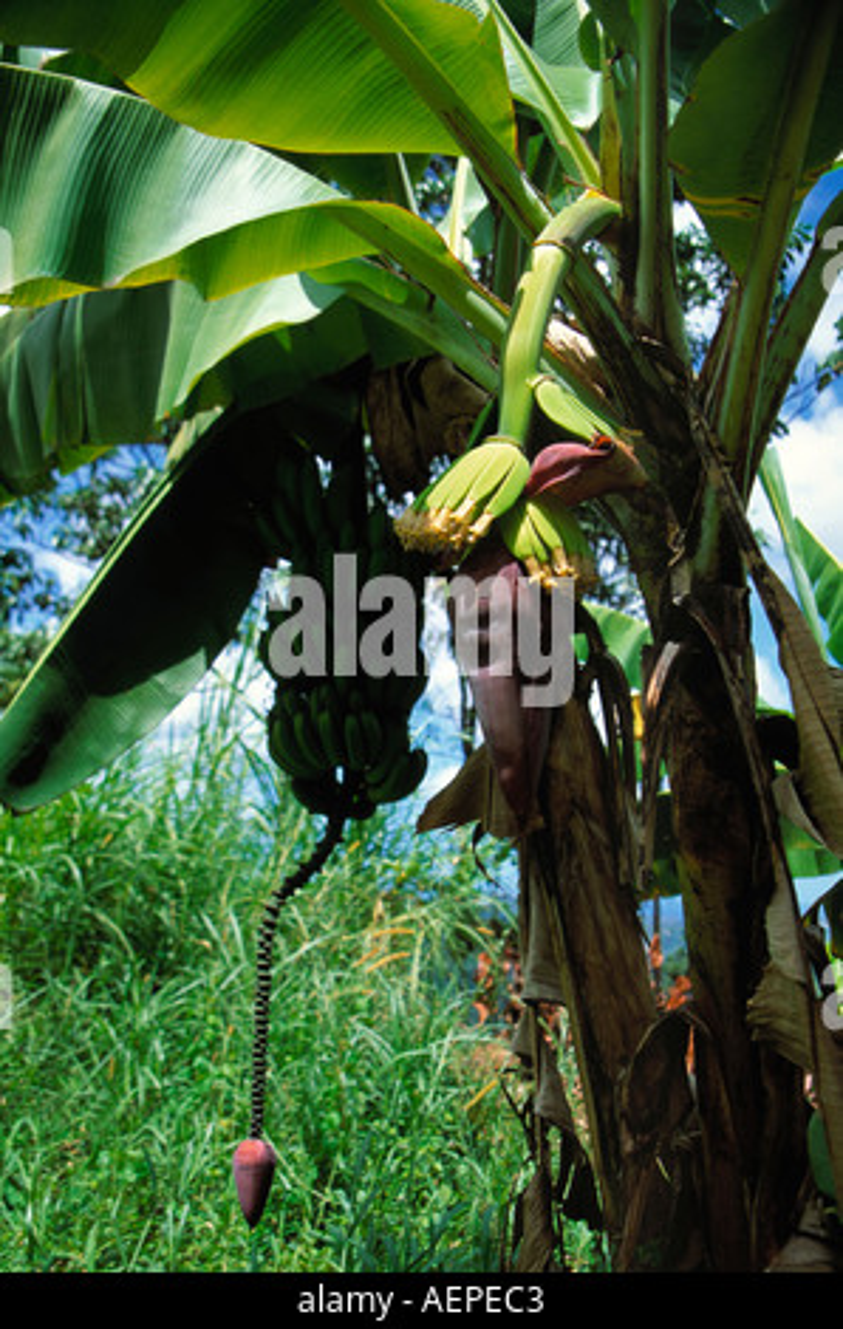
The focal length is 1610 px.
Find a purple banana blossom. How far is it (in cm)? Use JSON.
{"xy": [499, 668], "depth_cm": 246.7}
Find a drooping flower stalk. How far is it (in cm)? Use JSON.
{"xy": [519, 371], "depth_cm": 254.2}
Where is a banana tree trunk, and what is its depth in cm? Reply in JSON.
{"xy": [646, 1056], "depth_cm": 283.5}
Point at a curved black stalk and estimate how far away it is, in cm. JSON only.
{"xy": [267, 959], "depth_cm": 322.9}
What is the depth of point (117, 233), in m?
3.136
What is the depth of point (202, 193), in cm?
315.6
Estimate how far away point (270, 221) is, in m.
3.084
